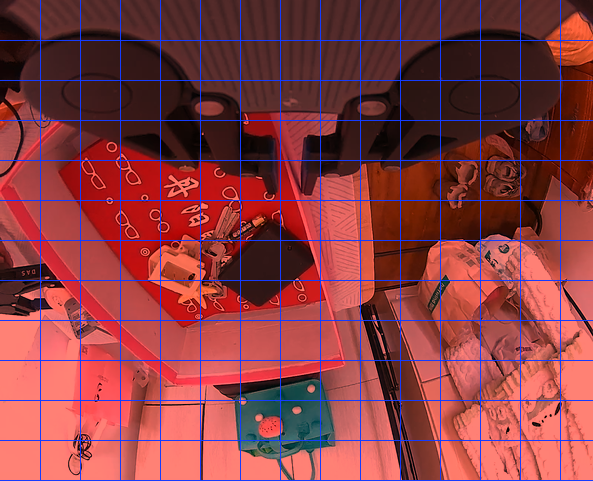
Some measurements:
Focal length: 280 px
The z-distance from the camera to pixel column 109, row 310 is 8.9 inches.
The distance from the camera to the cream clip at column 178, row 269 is 10.5 inches.
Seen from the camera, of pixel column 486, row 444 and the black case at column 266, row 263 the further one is pixel column 486, row 444.
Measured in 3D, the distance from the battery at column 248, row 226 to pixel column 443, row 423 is 41.7 inches.
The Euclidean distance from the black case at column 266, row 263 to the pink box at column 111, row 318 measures 6.7 inches.
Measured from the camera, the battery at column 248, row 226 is 10.1 inches away.
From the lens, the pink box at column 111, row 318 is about 8.9 inches away.
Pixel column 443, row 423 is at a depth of 31.0 inches.
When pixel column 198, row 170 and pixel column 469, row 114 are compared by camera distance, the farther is pixel column 198, row 170.
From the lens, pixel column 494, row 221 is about 44.9 inches away.
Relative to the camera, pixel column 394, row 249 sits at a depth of 47.5 inches.
